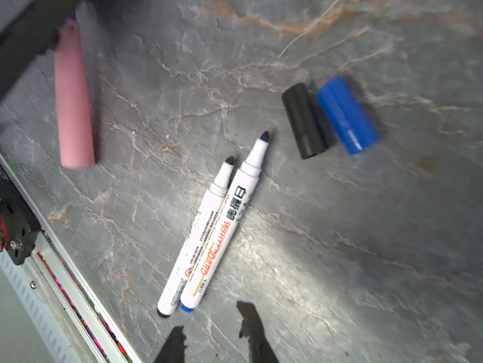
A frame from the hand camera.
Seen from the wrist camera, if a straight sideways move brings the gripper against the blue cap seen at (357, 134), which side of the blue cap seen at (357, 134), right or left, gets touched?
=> left
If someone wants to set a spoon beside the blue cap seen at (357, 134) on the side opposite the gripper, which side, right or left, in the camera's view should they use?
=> right
